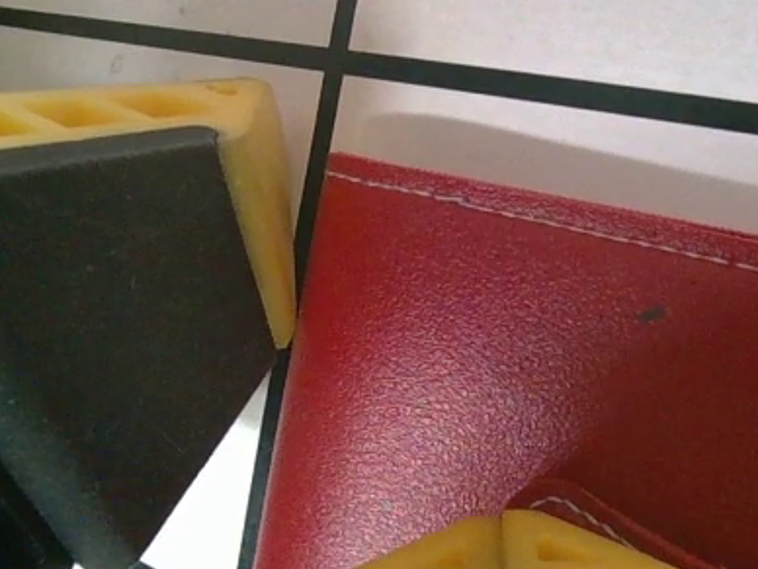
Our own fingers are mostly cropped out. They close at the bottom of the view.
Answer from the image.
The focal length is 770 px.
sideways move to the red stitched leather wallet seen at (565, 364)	right 8 mm
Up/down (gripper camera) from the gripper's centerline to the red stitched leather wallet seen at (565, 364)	up
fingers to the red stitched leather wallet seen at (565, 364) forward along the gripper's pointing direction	18 mm
